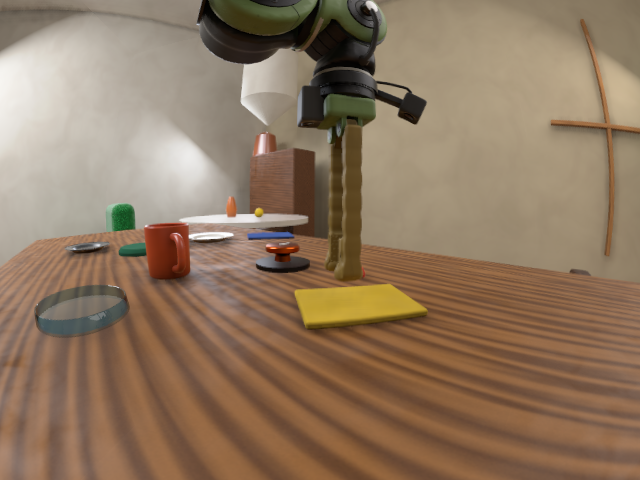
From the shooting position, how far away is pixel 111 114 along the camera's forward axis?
1.849 meters

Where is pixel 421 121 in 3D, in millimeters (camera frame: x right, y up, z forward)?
(804, 938, 1934)

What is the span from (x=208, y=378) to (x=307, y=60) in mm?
3273

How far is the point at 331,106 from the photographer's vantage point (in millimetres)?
223

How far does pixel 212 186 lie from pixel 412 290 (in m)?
2.868

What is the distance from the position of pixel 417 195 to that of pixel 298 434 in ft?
7.007

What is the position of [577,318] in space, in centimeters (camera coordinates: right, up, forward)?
(27.8, -8.5, 19.4)

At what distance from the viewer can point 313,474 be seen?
3.35 inches

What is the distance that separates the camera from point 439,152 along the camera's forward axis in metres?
1.877

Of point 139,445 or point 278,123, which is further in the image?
point 278,123

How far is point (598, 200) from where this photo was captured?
1.111 meters

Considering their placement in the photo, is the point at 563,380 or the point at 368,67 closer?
the point at 563,380

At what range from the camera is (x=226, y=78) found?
105.95 inches

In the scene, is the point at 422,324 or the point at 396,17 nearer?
the point at 422,324

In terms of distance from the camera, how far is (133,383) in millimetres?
128

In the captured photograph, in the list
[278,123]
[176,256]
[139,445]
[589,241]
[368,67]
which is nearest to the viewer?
[139,445]

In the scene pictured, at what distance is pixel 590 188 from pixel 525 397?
6.505 feet

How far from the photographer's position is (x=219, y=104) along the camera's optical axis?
2.698 metres

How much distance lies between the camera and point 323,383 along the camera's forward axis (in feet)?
0.500

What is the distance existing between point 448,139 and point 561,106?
929 millimetres

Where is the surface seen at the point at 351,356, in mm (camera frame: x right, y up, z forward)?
(23, -83, 184)

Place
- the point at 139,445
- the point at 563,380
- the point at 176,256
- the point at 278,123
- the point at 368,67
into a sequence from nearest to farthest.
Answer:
the point at 139,445, the point at 563,380, the point at 368,67, the point at 176,256, the point at 278,123

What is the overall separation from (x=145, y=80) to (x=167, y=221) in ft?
4.864
